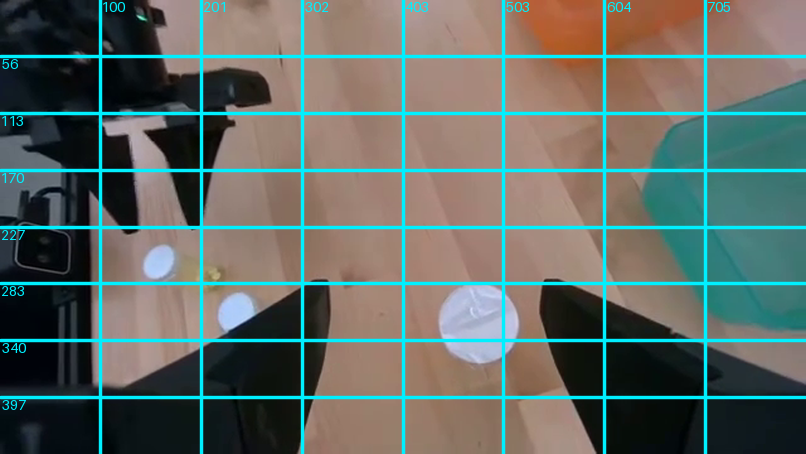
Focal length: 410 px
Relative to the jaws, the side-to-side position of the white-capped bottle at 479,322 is 3 centimeters right.
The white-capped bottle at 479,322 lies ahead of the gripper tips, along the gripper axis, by 10 centimeters.
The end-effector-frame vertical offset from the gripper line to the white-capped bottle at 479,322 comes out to 8 centimeters down.
